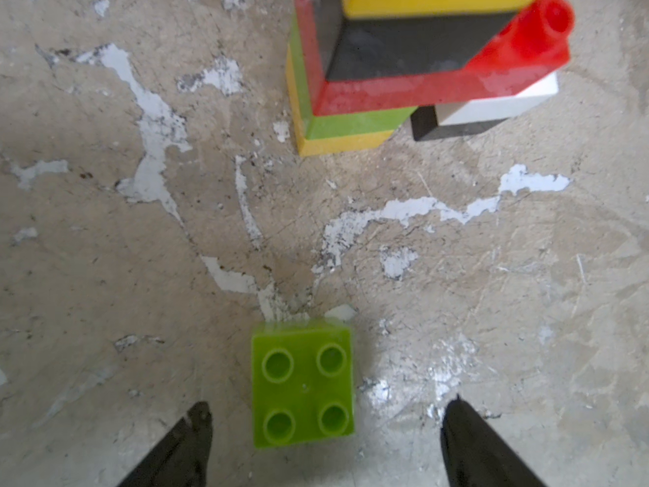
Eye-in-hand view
Operator: Depth to the lime-green square plastic brick at (302,383), please.
Options: 0.10 meters | 0.07 meters
Robot: 0.10 meters
Operator: Judge whether point (98,202) lies more than 0.08 meters away from the camera.
Options: Yes | No
Robot: Yes
Operator: Is point (308,390) or is point (509,224) the farther one from the camera?
Options: point (509,224) | point (308,390)
Robot: point (509,224)
Operator: Figure out whether point (464,331) or point (199,459) is nearer the camera.
Options: point (199,459) | point (464,331)
Robot: point (199,459)
Operator: Work out how far point (579,292) is from the camera's viewpoint.
Options: 0.32 meters | 0.15 meters
Robot: 0.15 meters
Operator: Estimate the distance between the camera and point (428,464).
Options: 0.13 meters | 0.61 meters | 0.06 meters | 0.28 meters
Robot: 0.13 meters
